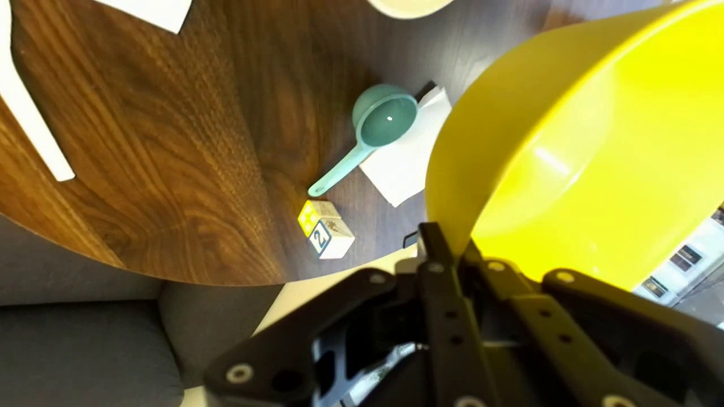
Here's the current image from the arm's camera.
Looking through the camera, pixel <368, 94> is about 375 mm away.
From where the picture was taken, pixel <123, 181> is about 318 mm away.
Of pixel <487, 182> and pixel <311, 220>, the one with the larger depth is pixel <311, 220>.
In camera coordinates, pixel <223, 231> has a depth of 410 mm.
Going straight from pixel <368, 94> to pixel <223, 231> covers 194 mm.
